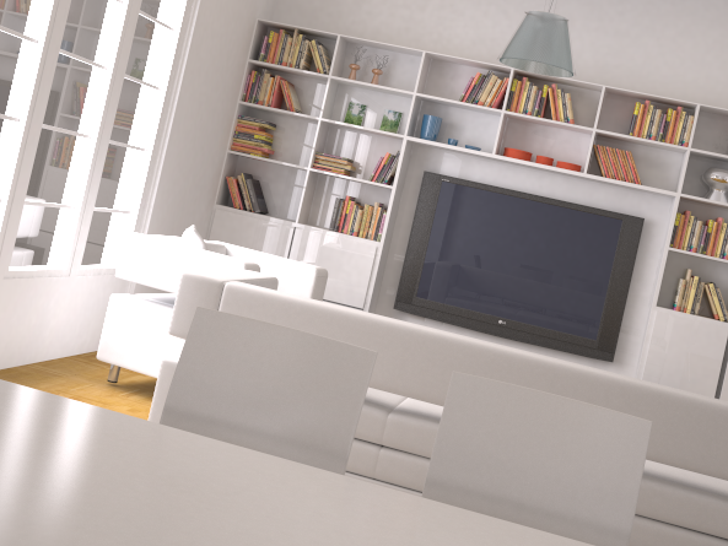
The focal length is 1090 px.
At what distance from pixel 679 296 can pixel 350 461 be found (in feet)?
13.7

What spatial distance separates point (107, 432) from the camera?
217 centimetres

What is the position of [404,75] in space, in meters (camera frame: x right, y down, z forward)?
(0.31, -1.52, 8.30)

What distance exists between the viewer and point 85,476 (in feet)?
6.09

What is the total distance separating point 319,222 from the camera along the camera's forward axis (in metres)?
8.45

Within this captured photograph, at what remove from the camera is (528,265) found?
805 centimetres

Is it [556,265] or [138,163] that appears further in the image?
[556,265]

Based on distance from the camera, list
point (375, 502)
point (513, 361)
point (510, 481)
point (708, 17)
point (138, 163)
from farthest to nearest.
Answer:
point (708, 17), point (138, 163), point (513, 361), point (510, 481), point (375, 502)

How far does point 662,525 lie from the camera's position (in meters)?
3.99

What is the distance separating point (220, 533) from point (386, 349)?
247cm

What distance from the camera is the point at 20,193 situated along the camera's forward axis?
553 centimetres

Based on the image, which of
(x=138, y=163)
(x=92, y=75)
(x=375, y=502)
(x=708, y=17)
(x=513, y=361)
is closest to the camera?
(x=375, y=502)

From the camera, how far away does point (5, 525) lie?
5.10 ft

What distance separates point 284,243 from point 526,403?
18.7 ft

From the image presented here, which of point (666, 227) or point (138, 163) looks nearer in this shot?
point (138, 163)

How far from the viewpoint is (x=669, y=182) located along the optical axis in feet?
26.0

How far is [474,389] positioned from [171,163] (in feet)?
16.6

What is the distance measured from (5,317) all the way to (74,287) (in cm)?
71

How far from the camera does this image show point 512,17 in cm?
821

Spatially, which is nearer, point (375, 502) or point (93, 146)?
point (375, 502)

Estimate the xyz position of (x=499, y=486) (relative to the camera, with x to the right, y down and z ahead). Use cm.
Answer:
(31, 49, 256)

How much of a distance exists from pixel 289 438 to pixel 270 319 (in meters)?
1.64

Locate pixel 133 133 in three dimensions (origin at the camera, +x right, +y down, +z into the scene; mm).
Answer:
(-1439, -873, 6750)
